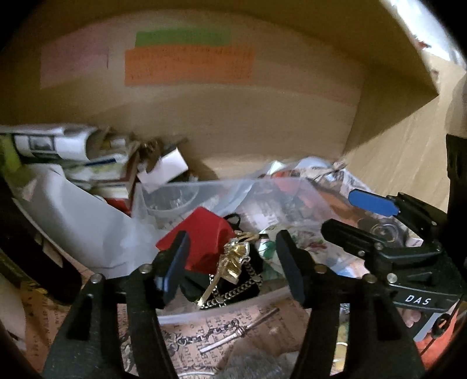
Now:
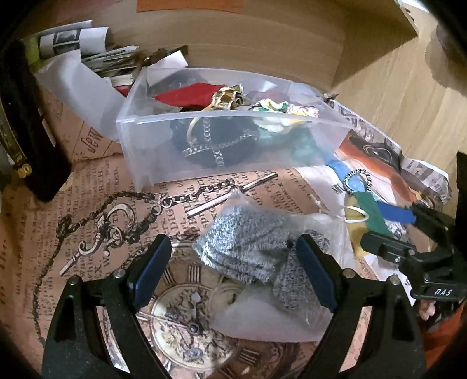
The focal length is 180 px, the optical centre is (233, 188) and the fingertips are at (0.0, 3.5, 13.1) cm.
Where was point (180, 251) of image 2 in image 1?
[197, 377]
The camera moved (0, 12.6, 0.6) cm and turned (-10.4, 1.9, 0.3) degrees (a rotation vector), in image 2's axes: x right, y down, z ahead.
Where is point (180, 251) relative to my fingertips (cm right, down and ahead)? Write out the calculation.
Match in image 1: (197, 377)
Lens distortion: too large to triangulate
Estimated depth ≈ 12.8 cm
Right of the camera ≈ -4.1 cm
Down from the camera ≈ 4.8 cm
Offset = (right, down, depth) - fingertips = (-4.1, 4.8, 12.8) - (0.0, 3.5, 13.1) = (-4.1, 1.3, -0.3) cm
Would the fingertips close on that exact spot? maybe
